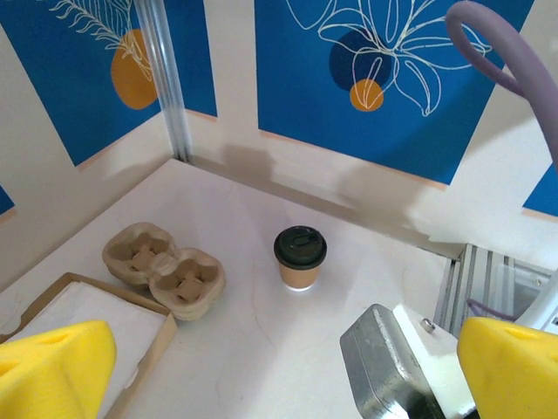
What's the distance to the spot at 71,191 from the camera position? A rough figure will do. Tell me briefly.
Approximately 69 cm.
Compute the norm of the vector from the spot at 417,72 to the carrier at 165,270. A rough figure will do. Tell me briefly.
52 cm
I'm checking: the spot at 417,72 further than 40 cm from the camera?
yep
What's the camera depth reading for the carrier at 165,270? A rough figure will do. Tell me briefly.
It's roughly 56 cm from the lens.
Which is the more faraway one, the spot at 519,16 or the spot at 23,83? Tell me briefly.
The farther one is the spot at 23,83.
